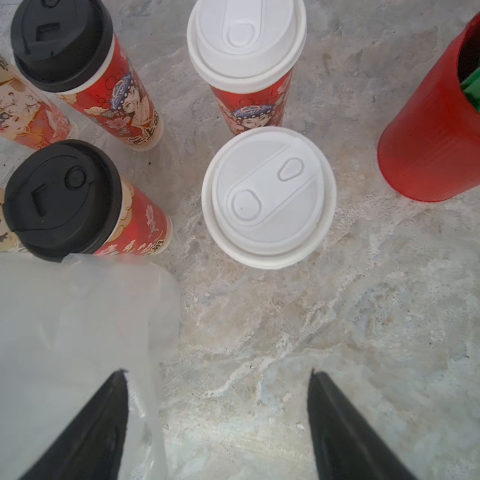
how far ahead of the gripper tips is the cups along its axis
4.4 inches
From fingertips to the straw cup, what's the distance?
9.6 inches
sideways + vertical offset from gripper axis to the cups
Right: 1.1 inches and up: 0.6 inches
